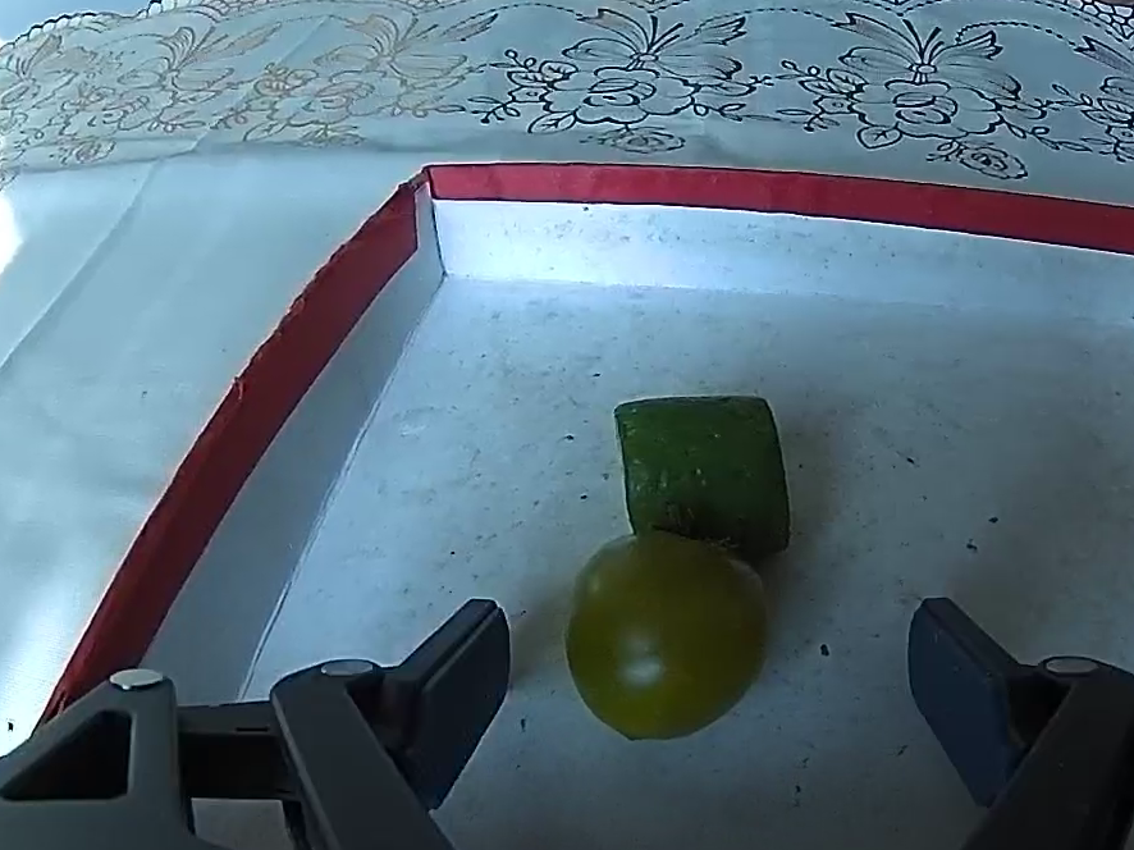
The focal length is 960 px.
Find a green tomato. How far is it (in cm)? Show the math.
Location: (667, 613)
Edges: (645, 737), (686, 538)
Size in pixels = √((686 - 645)² + (737 - 538)²) = 203 px
Real size ≈ 3.3 cm
Distance = focal length · real size / size in pixels = 960 · 3.3 / 203 = 15.6 cm
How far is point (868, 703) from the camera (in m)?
0.16
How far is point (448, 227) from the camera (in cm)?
25.1
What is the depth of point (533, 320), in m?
0.25
